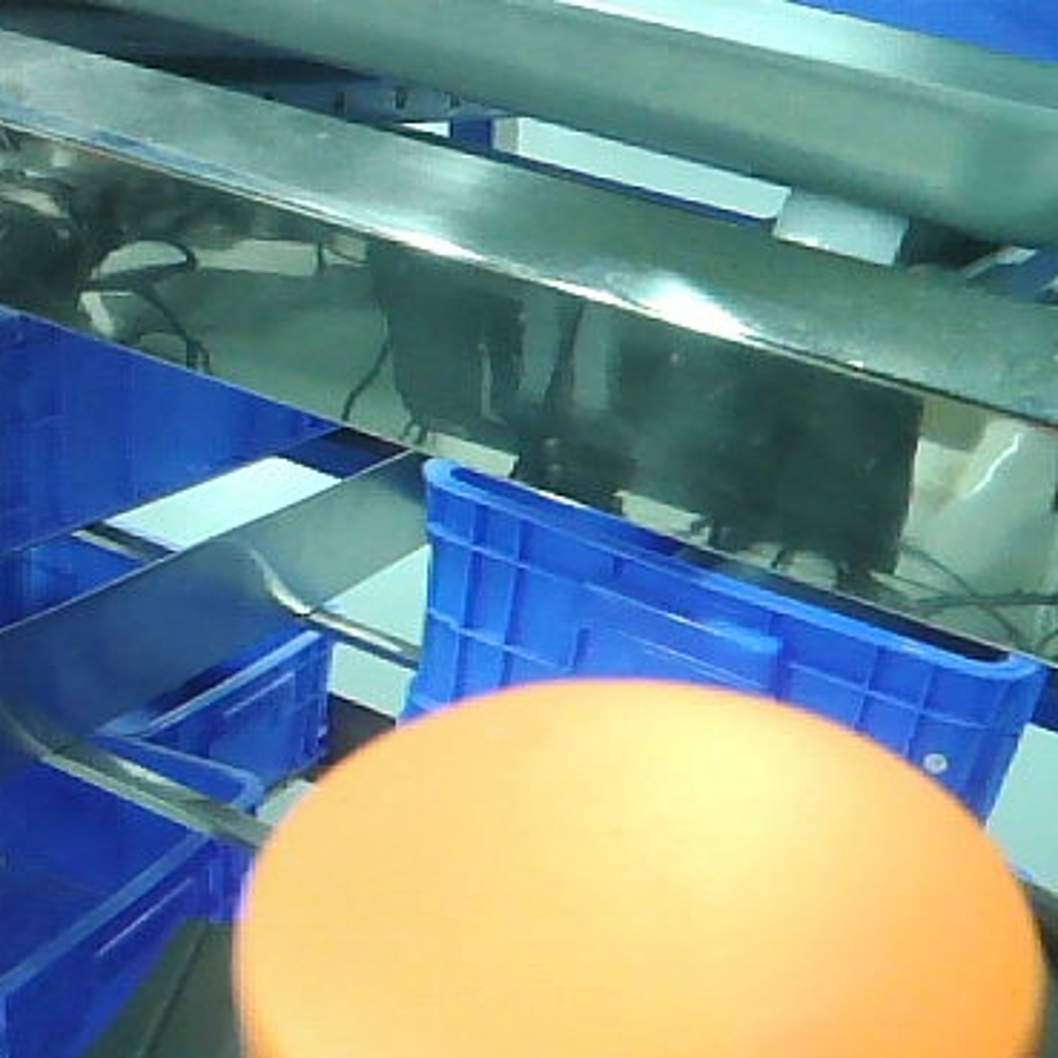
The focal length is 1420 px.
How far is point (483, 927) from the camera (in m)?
0.081
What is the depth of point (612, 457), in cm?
23.0
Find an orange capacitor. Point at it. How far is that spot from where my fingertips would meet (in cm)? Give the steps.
Where the fingertips would meet: at (625, 994), depth ≈ 12.0 cm
Orange capacitor: at (637, 990), depth ≈ 7.8 cm
Forward = object depth - fingertip depth = 7.8 - 12.0 = -4.2 cm
Right of the fingertips ≈ 0.1 cm
Down from the fingertips ≈ -1.1 cm
Straight-line distance = √(forward² + right² + down²) = √((-4.2)² + 0.1² + (-1.1)²) = 4.3 cm
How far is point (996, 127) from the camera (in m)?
0.221
